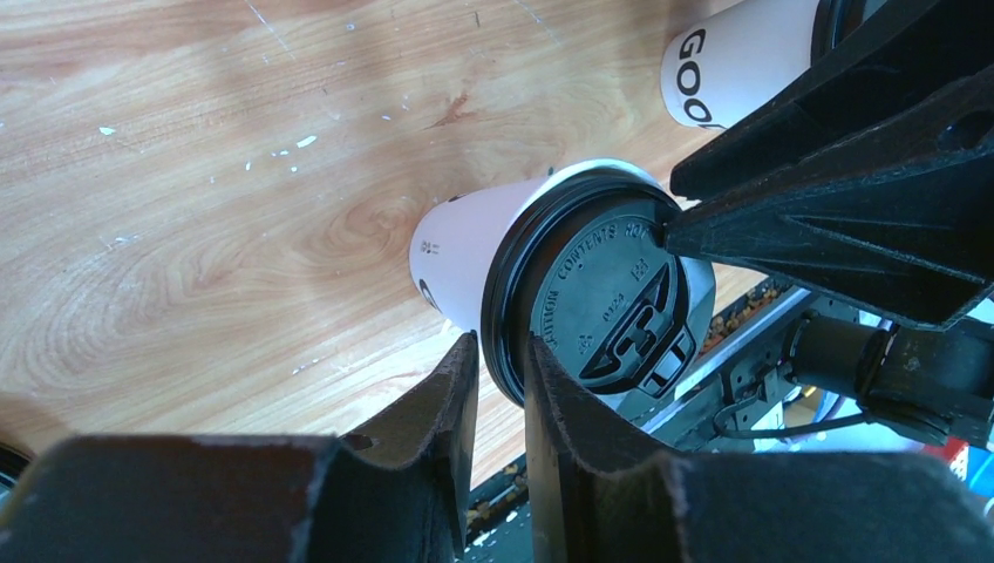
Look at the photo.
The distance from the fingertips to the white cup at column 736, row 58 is 0.222 m.
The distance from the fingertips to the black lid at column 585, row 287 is 0.032 m.
